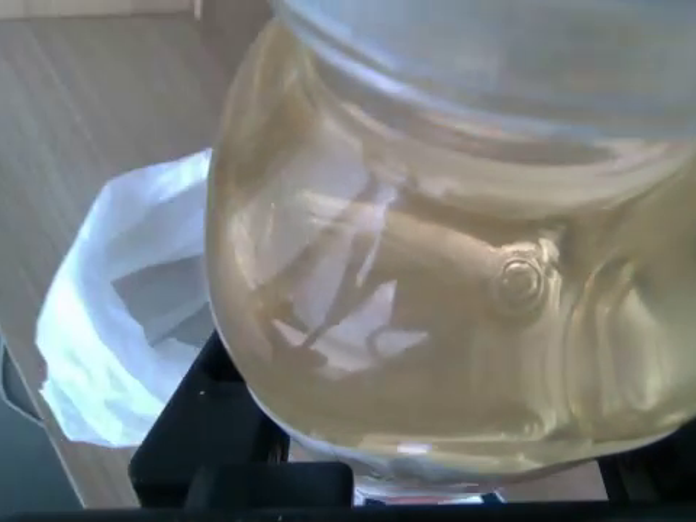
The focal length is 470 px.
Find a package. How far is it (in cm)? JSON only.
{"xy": [126, 326], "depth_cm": 31.9}
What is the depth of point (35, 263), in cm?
38.9
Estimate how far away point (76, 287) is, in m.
0.317
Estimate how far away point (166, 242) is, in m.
0.414
